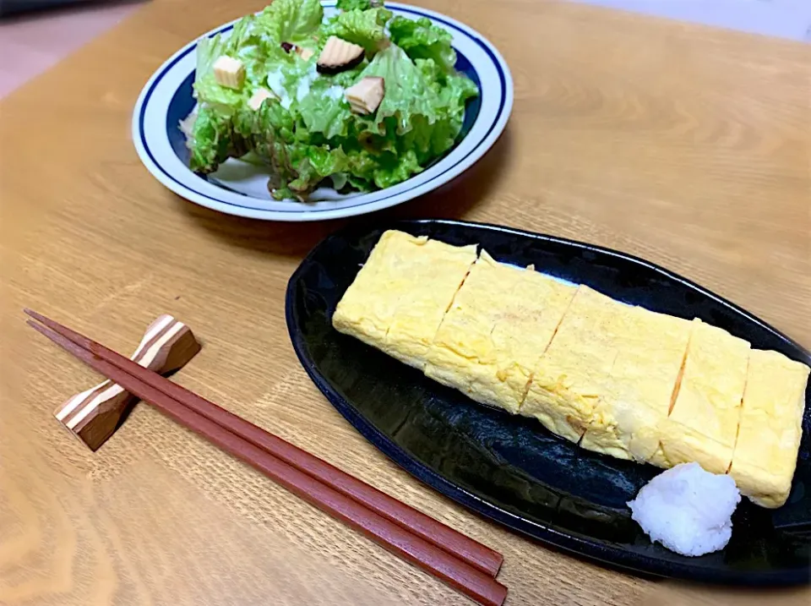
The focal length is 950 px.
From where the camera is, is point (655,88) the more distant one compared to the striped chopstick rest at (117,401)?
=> Yes
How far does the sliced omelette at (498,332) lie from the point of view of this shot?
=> 36.1 centimeters
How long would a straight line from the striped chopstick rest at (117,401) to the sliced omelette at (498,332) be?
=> 15.1 centimeters
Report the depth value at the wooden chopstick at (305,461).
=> 34.6 centimeters
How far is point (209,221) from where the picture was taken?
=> 45.2 centimeters
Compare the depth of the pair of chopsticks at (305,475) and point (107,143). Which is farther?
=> Point (107,143)
